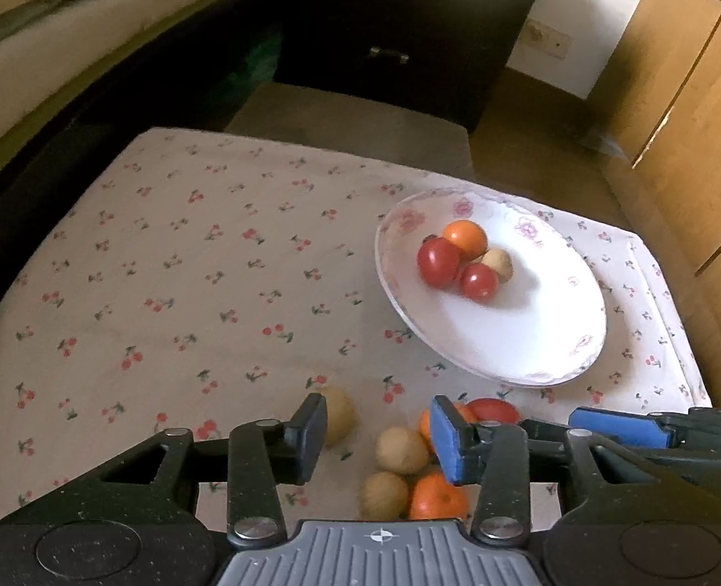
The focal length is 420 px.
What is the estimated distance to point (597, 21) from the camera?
100.6cm

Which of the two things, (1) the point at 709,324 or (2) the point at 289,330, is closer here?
(2) the point at 289,330

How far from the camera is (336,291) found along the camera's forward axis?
29.3 cm

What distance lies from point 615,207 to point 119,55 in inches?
47.61

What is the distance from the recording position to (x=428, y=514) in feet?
0.62

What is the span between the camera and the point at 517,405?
261mm

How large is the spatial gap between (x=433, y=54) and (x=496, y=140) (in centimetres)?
31.7

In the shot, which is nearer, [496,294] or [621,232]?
[496,294]

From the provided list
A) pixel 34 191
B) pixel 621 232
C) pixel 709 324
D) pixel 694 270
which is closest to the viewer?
pixel 34 191

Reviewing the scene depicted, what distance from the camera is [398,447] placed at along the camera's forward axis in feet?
0.68

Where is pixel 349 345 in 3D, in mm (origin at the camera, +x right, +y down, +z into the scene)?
(-7, 34, 267)

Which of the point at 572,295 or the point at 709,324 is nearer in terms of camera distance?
the point at 572,295

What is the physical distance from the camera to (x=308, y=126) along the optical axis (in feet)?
1.45

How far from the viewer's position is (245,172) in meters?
0.36

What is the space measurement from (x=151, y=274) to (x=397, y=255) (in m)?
0.18

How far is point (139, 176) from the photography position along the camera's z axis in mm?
325

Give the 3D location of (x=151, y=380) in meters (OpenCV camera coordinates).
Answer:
(-0.124, 0.050, 0.220)

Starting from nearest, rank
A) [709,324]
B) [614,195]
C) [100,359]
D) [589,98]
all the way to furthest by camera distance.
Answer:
1. [100,359]
2. [709,324]
3. [614,195]
4. [589,98]

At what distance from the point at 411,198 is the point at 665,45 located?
1.15m

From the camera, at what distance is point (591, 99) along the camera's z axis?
1208mm

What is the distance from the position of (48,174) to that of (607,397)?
0.48 metres

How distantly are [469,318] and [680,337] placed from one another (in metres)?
0.26

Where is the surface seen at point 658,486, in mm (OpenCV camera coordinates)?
(57, 37, 59)
